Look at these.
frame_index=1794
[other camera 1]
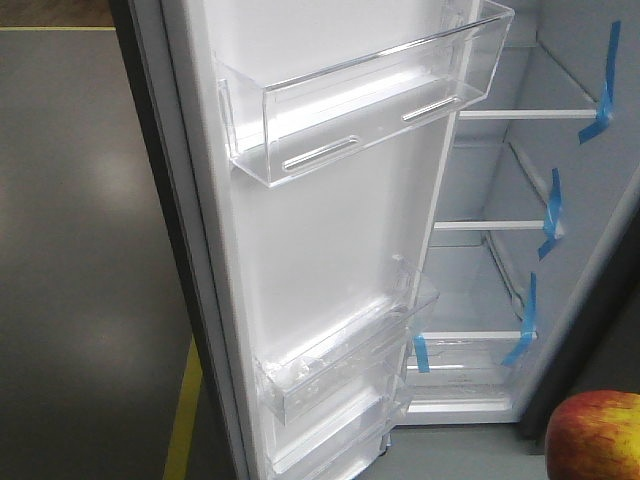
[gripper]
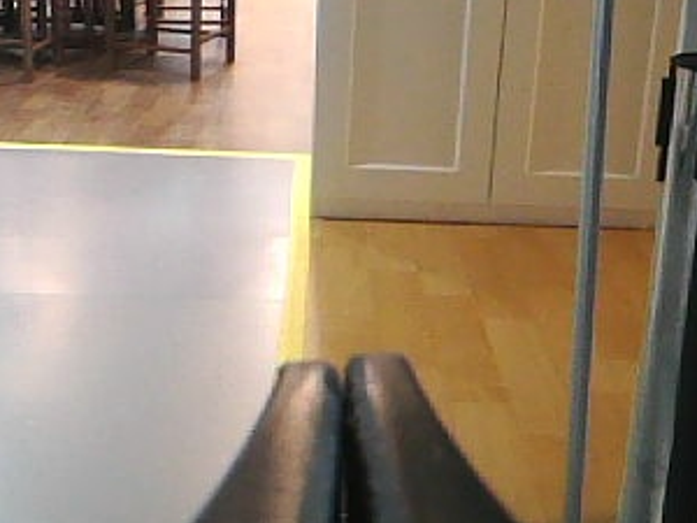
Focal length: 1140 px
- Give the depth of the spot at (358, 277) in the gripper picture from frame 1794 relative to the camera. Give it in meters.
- 2.63 meters.
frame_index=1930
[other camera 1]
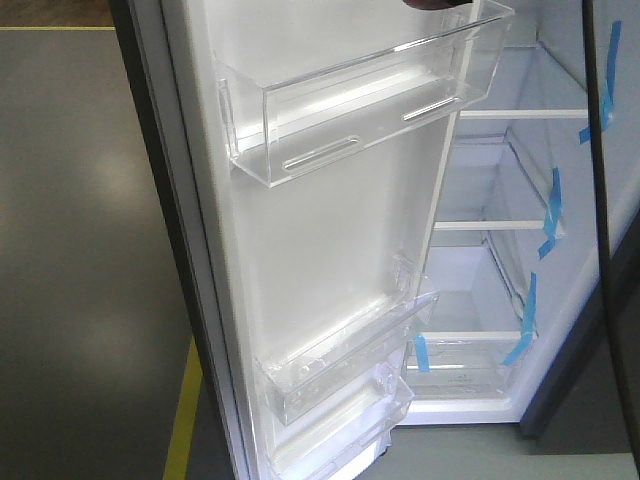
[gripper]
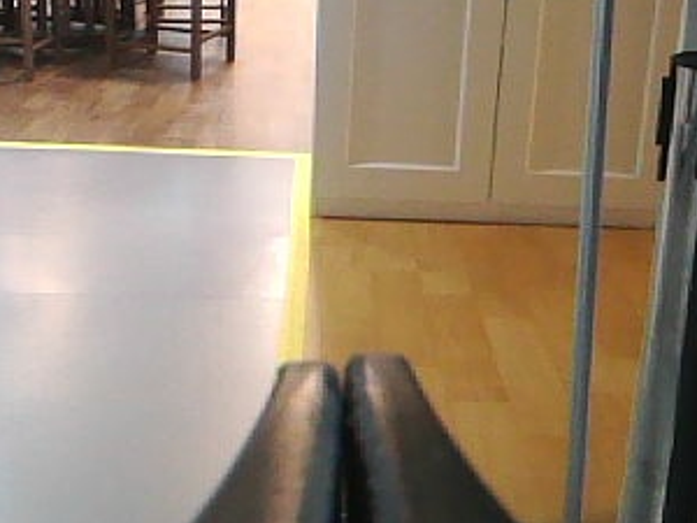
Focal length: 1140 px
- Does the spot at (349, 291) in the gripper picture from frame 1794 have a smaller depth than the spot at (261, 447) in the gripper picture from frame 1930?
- No.
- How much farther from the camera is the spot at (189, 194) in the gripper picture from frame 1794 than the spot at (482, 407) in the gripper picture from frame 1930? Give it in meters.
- 0.98 meters.
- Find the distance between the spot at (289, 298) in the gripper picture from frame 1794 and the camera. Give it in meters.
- 2.51 meters.
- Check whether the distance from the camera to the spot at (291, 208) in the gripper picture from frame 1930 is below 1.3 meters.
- No.
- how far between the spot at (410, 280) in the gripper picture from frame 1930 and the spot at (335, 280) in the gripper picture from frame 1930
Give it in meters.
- 0.17 meters.
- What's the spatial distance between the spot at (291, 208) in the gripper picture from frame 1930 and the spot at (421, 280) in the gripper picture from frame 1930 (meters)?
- 0.52 meters.
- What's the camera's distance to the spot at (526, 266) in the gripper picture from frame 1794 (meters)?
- 2.70 meters.
